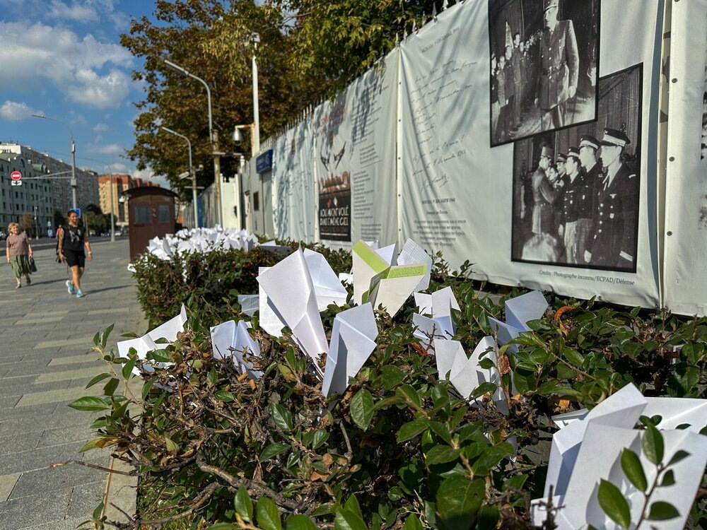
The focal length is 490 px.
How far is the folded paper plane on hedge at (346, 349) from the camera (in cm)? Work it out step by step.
Endpoints: (360, 305), (343, 392)
Physical span ≈ 19.3 cm
Span in the image = √((360 - 343)² + (392 - 305)²) = 89 px
Distance = focal length · physical span / span in the image = 490 · 19.3 / 89 = 106.3 cm
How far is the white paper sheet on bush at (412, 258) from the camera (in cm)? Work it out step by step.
Endpoints: (403, 244), (429, 284)
Physical span ≈ 20.3 cm
Span in the image = √((429 - 403)² + (284 - 244)²) = 48 px
Distance = focal length · physical span / span in the image = 490 · 20.3 / 48 = 207.2 cm
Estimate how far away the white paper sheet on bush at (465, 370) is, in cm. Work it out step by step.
Endpoints: (434, 339), (506, 413)
Physical span ≈ 23.5 cm
Span in the image = √((506 - 434)² + (413 - 339)²) = 103 px
Distance = focal length · physical span / span in the image = 490 · 23.5 / 103 = 111.8 cm
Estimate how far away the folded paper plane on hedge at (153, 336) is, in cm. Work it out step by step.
Endpoints: (119, 357), (187, 318)
Physical span ≈ 26.2 cm
Span in the image = √((187 - 119)² + (357 - 318)²) = 78 px
Distance = focal length · physical span / span in the image = 490 · 26.2 / 78 = 164.6 cm
